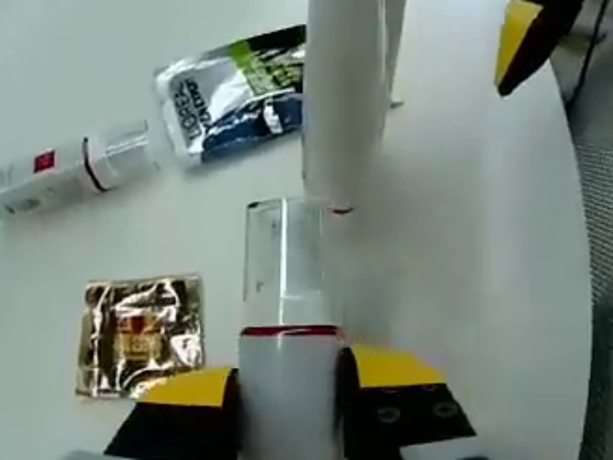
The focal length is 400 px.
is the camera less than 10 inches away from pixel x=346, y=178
yes
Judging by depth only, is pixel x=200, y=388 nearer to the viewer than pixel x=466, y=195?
yes
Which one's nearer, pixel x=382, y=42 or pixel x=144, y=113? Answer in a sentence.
Of pixel x=382, y=42 and pixel x=144, y=113, the camera is closer to pixel x=382, y=42.
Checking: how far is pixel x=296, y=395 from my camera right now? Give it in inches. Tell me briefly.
The camera depth at pixel x=296, y=395 is 3.8 inches.
